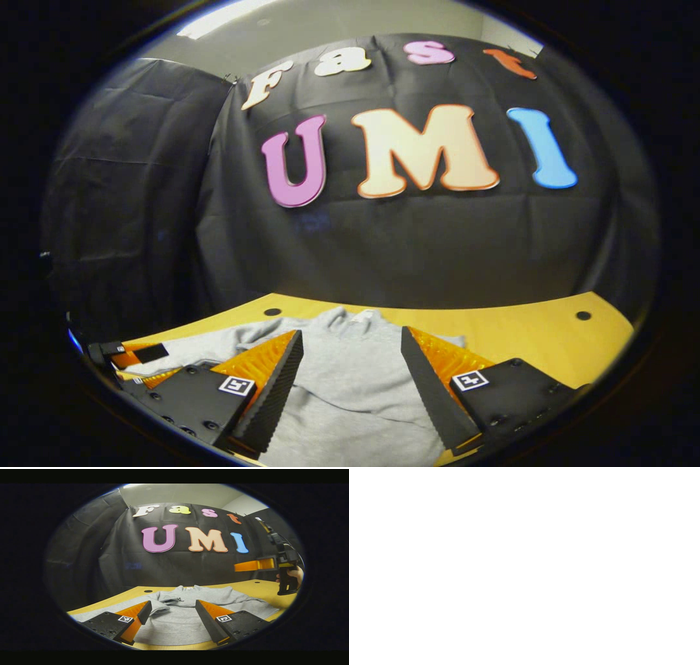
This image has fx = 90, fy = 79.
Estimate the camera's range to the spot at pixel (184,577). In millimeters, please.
683
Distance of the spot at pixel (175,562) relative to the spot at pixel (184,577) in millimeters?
150
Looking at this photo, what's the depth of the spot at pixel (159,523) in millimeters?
677
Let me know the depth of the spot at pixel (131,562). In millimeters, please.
645
